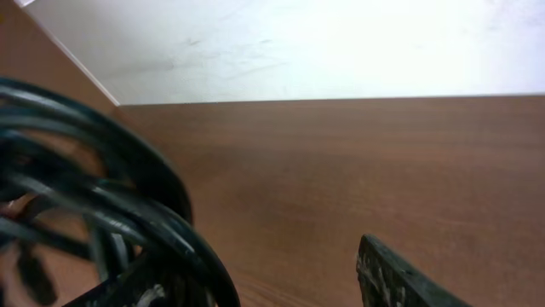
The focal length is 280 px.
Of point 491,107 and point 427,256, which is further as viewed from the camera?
point 491,107

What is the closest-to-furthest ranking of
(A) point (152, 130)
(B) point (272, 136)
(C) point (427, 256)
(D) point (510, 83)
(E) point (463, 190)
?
(C) point (427, 256) < (E) point (463, 190) < (D) point (510, 83) < (B) point (272, 136) < (A) point (152, 130)

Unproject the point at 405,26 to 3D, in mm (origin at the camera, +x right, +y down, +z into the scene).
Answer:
(206, -192, 418)

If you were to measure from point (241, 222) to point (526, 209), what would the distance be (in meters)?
0.375

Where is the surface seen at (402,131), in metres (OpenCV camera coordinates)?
(0.220, -0.034, 0.460)

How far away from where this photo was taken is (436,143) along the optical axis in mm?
421

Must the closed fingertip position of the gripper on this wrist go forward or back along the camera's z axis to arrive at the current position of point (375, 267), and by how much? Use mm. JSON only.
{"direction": "back", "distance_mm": 19}

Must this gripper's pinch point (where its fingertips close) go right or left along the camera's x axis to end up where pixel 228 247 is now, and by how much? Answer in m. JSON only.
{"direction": "left", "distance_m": 0.065}

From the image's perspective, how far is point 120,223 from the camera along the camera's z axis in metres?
0.081

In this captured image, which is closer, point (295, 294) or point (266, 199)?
point (295, 294)

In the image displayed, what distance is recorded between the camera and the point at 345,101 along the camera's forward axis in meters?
0.563

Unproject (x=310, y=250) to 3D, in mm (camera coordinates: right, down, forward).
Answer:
(55, 135, 380)

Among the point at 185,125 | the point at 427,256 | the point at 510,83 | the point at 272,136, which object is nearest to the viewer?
the point at 427,256

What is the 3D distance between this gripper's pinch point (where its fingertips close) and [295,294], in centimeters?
29.3

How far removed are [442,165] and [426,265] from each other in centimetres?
15.2

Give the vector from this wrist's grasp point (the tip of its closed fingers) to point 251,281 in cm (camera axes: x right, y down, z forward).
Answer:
(-2.6, 14.3, 28.5)

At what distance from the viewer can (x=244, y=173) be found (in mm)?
528

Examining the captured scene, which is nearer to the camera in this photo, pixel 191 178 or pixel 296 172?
pixel 296 172

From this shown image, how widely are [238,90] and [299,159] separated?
0.277 metres

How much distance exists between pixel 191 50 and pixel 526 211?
2.151 ft

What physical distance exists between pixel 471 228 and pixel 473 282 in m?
0.063

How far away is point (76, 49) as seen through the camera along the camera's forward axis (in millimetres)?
839

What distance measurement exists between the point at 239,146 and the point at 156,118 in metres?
0.365

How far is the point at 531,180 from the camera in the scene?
33.9 centimetres

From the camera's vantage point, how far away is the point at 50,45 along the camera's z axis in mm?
833

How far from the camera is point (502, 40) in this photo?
1.253ft

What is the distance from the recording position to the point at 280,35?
516 millimetres
